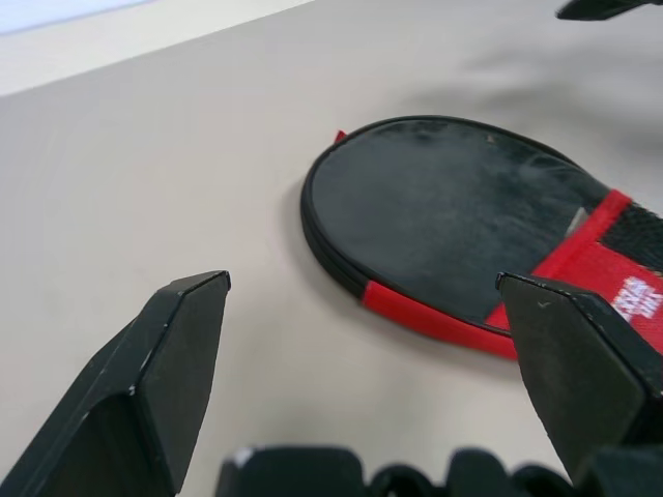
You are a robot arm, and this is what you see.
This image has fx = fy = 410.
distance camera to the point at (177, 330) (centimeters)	7
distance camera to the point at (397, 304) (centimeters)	19
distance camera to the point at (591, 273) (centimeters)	21
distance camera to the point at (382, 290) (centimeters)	19
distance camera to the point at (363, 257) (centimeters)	21
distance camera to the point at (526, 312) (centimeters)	9
